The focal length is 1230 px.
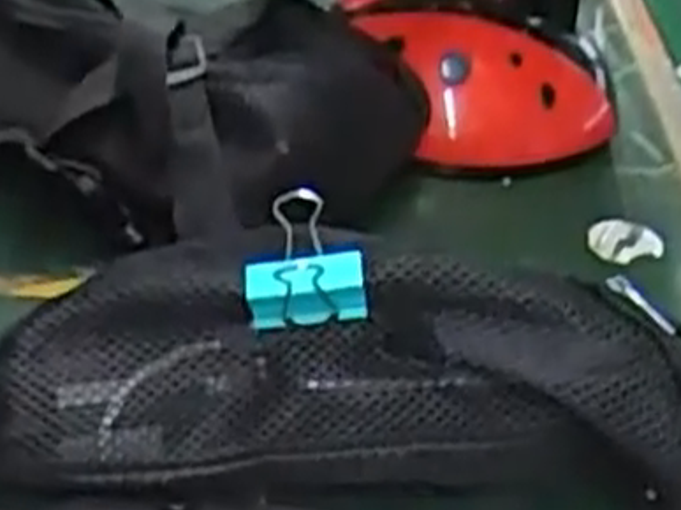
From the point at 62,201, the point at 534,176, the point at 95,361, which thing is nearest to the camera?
the point at 95,361

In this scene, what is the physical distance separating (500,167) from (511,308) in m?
0.215

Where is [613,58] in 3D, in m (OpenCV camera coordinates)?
(0.159, -0.115, 0.739)

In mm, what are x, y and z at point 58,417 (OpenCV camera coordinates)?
(-99, 57, 426)

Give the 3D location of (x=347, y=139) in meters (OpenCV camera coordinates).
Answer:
(0.003, -0.052, 0.559)

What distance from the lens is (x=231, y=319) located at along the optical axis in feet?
1.411

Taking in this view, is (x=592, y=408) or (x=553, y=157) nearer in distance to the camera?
(x=592, y=408)

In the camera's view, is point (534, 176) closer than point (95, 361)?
No

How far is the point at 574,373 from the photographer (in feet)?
1.417

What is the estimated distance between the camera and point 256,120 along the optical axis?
54.4 centimetres

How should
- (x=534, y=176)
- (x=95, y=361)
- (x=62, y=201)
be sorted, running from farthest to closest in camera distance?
1. (x=534, y=176)
2. (x=62, y=201)
3. (x=95, y=361)

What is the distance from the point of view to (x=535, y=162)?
652 millimetres

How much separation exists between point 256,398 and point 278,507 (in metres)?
0.041

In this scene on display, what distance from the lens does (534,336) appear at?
1.405 ft

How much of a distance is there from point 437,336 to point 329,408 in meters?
0.046

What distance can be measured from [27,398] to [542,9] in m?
0.368

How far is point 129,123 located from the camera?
548 mm

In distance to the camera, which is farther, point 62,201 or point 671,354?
point 62,201

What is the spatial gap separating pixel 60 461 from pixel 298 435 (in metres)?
0.085

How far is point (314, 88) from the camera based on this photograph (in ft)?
1.815

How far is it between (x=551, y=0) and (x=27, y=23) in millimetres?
272

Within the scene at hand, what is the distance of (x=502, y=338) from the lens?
1.409 feet

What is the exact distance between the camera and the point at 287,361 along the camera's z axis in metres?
0.432
